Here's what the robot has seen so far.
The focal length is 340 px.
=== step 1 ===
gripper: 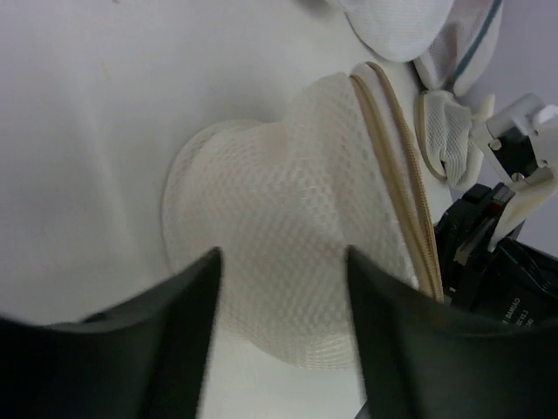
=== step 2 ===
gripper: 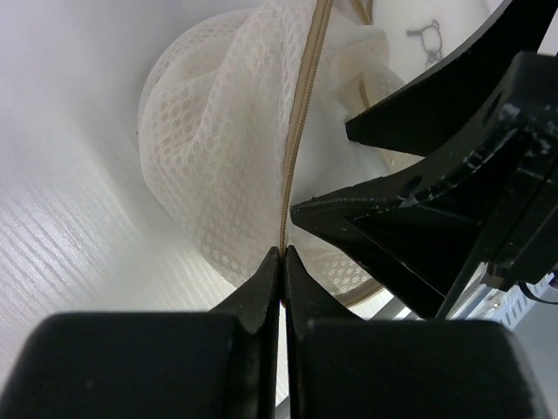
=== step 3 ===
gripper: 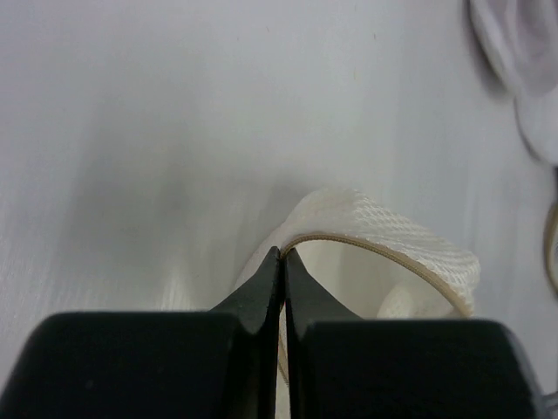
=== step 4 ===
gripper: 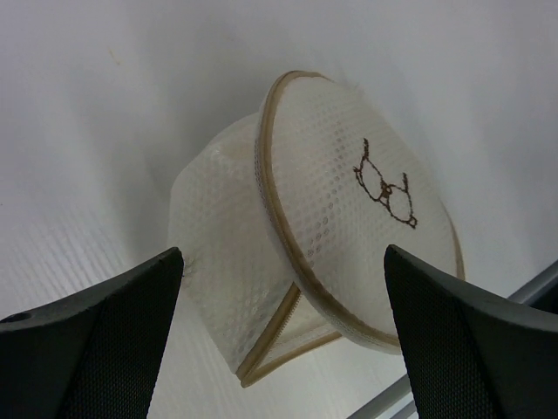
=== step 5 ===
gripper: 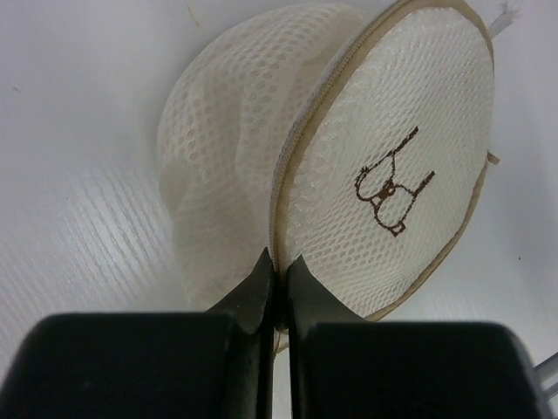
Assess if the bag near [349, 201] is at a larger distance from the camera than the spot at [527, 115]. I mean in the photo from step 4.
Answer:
No.
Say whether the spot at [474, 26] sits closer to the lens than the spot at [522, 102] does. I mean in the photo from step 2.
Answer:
No.
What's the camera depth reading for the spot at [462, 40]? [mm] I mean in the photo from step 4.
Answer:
Its depth is about 300 millimetres.
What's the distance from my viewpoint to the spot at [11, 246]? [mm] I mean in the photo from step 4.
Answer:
Approximately 188 millimetres.
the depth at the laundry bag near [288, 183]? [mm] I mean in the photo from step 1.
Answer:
It's roughly 162 millimetres from the lens.
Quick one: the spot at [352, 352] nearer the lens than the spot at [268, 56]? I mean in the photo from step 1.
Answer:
Yes.
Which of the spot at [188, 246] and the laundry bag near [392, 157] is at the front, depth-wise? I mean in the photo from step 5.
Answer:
The laundry bag near [392, 157] is closest.
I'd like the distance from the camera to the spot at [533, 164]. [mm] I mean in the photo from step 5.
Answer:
That's 239 millimetres.
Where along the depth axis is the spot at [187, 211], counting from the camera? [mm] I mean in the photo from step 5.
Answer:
The spot at [187, 211] sits about 170 millimetres away.
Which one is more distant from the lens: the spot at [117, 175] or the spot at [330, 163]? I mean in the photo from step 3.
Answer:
The spot at [330, 163] is farther.
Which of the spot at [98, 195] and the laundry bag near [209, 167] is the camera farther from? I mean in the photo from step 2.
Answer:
I think the spot at [98, 195].
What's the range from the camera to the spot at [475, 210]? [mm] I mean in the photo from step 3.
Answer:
Maybe 398 millimetres.
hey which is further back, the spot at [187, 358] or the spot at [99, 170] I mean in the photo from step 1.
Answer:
The spot at [99, 170] is farther.
